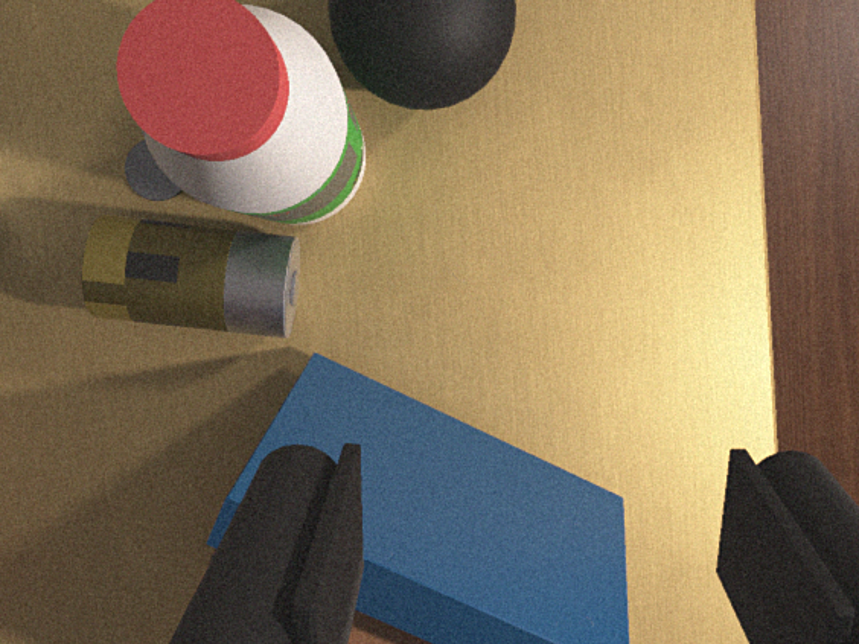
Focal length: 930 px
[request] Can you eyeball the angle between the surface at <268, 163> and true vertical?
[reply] Roughly 21°
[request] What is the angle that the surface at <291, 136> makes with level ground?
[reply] Roughly 69°
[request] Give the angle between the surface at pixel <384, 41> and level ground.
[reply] Roughly 38°
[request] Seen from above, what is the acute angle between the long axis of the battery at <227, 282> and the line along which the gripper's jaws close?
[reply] Roughly 6°
